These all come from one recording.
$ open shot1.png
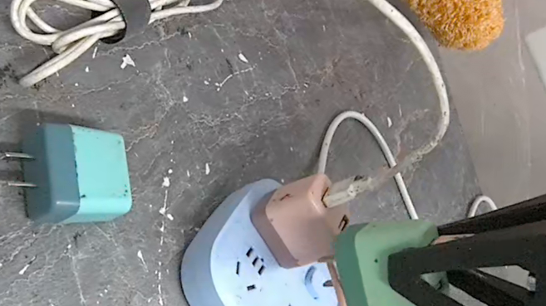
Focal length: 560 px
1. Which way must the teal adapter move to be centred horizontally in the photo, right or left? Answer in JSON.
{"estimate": "right"}
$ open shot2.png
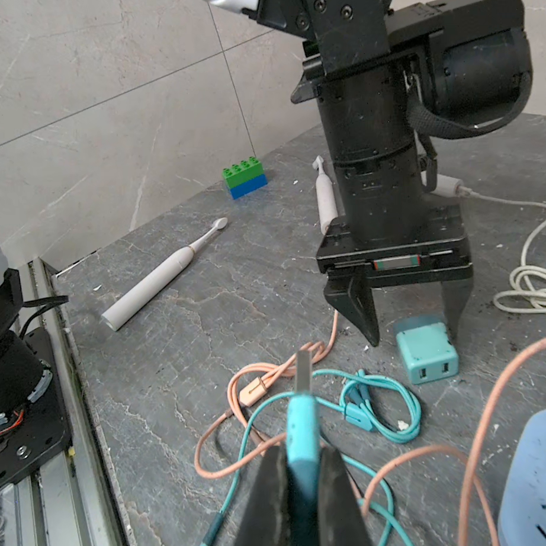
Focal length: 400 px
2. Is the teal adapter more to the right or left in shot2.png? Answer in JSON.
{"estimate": "right"}
